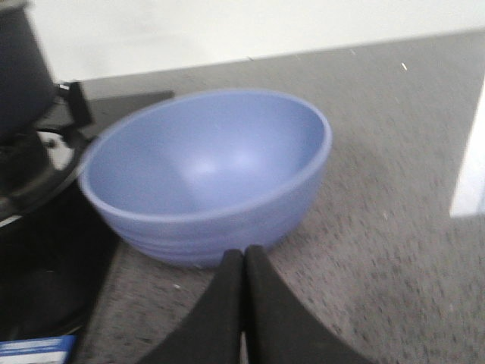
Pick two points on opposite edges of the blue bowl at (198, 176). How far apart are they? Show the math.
Actual size ≈ 13.0 cm
Edges: (100, 213), (330, 135)
Apparent size = √((330 - 100)² + (213 - 135)²) = 243 px
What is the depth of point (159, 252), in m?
0.190
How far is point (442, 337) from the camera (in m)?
0.181
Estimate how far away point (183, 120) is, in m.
0.287
